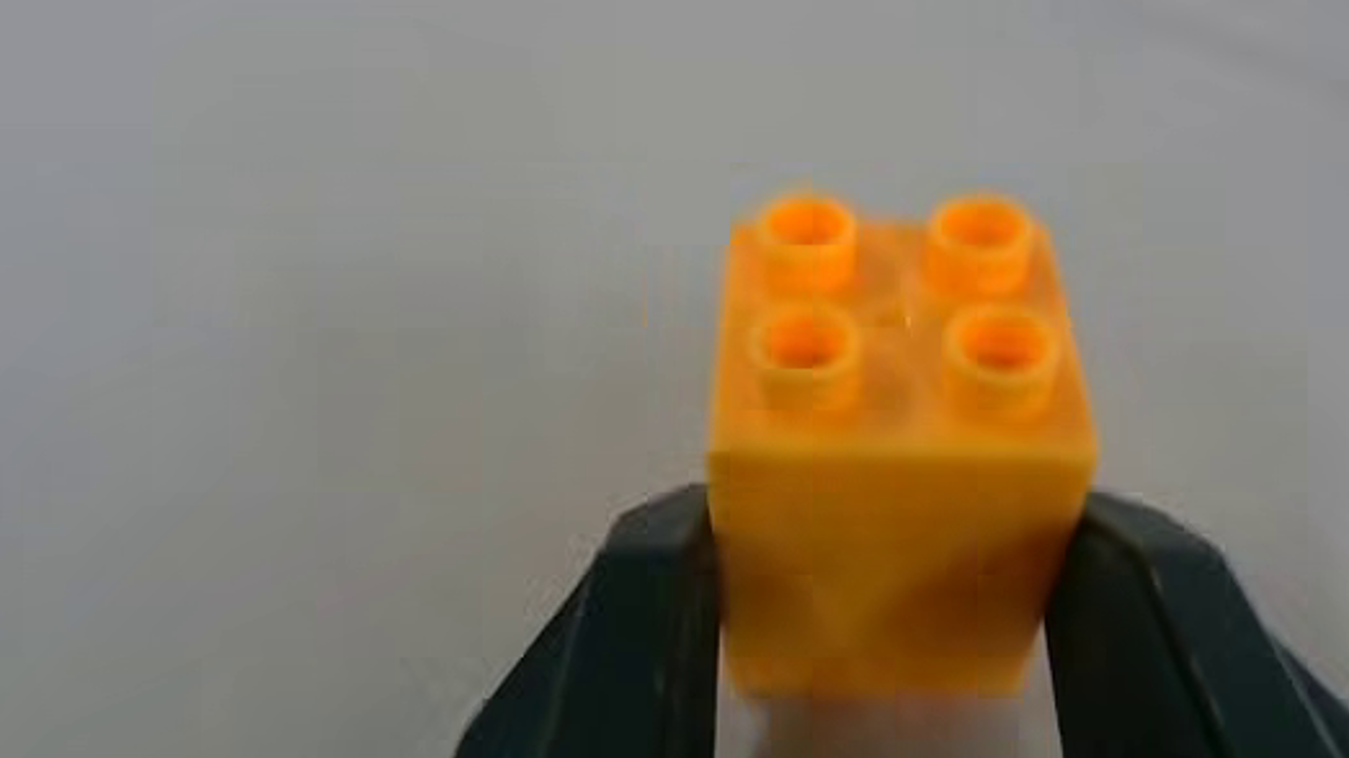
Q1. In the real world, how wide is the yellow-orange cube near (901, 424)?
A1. My estimate is 3.0 centimetres.

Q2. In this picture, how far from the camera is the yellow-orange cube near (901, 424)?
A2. 8.1 centimetres, roughly.

